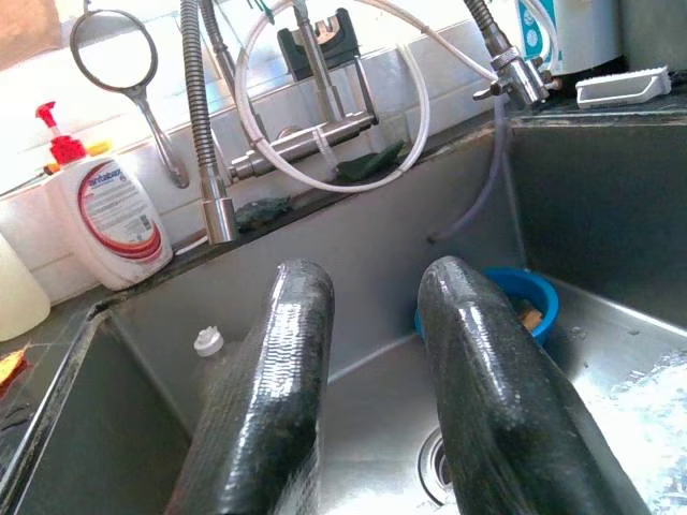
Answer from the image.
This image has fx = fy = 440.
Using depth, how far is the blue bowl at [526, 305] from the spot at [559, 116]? 220 mm
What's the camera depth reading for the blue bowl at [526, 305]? 518 mm
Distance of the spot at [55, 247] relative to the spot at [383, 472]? 420 mm
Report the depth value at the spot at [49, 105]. 396 mm
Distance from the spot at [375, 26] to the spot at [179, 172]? 300 mm
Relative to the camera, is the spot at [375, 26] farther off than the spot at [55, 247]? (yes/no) Yes
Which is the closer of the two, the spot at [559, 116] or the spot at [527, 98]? The spot at [527, 98]
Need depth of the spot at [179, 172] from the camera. 493 mm
